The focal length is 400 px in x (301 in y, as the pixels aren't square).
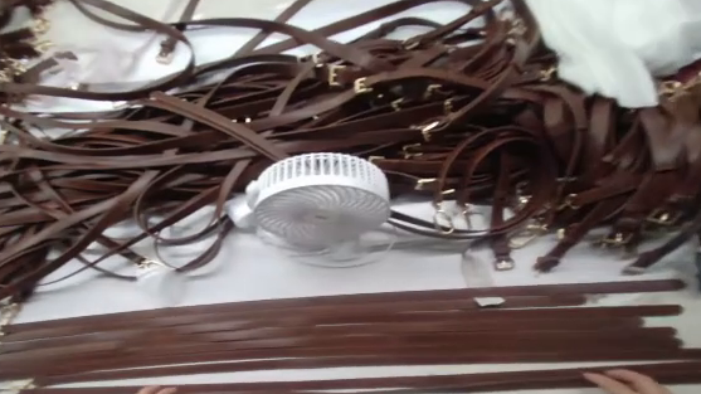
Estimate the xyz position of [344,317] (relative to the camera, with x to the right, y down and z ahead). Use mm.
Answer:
(-5, 233, 560)

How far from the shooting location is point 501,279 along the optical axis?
59.1 centimetres

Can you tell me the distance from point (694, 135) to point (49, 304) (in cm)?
97.8

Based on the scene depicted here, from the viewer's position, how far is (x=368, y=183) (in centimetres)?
46.9

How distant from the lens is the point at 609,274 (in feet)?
1.95

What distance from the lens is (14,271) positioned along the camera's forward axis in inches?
23.57

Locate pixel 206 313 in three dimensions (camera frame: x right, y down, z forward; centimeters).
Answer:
(-22.6, 23.5, 56.8)

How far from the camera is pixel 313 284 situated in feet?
1.95

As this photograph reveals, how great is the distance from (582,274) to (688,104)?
302 mm

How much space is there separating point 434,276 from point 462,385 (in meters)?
0.21

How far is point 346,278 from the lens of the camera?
60.1 cm

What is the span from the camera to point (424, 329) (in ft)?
1.80

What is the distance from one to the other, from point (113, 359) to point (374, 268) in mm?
464

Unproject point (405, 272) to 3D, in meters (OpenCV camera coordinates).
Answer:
(0.085, 0.150, 0.606)

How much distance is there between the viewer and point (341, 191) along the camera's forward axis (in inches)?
17.95

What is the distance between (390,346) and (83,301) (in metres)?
0.53

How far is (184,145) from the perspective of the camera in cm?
64.0
